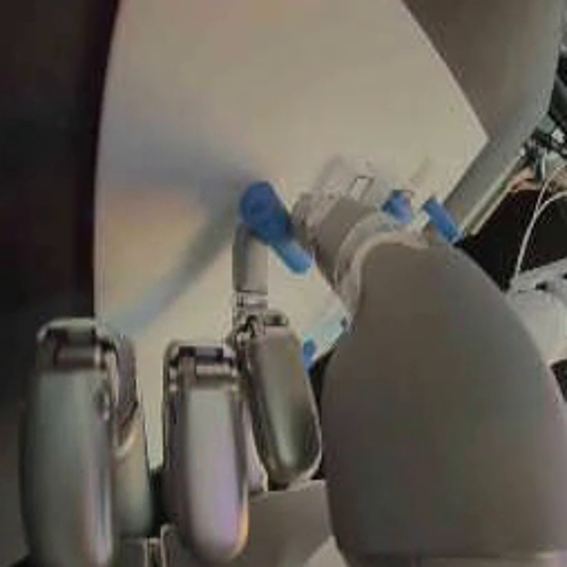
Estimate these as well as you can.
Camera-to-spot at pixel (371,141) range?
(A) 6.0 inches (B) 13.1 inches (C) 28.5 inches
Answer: (A) 6.0 inches
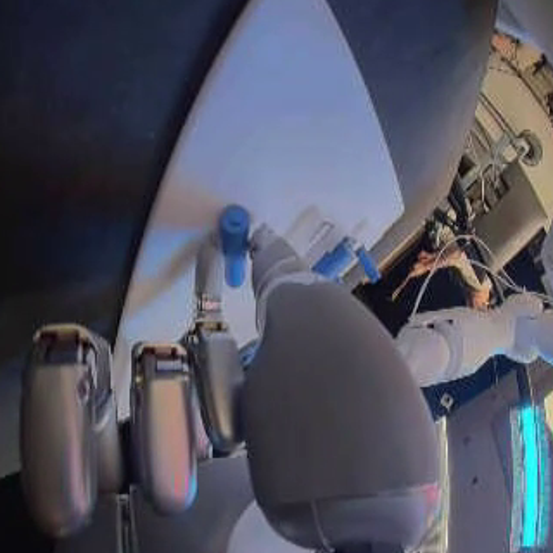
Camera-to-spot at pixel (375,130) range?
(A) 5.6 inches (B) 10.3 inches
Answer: (A) 5.6 inches
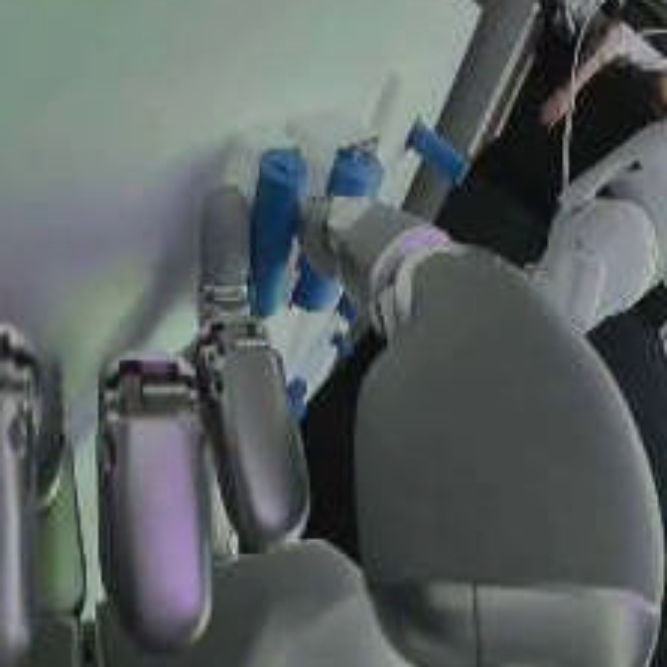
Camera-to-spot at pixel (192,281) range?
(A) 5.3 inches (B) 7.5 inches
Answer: (A) 5.3 inches
